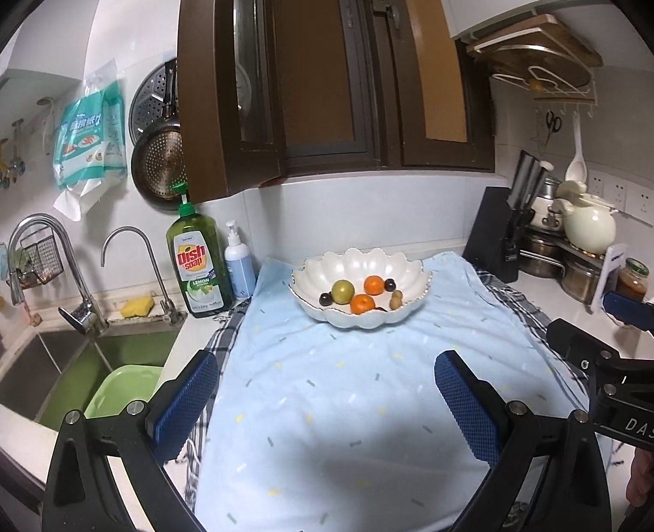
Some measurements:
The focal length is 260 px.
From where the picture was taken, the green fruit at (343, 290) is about 20.5 inches away.
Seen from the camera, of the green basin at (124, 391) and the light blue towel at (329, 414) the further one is the green basin.
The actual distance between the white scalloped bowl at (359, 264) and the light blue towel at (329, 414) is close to 15.6 inches.
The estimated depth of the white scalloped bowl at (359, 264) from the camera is 25.2 inches.
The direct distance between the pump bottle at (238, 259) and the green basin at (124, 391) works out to 20.5 inches.
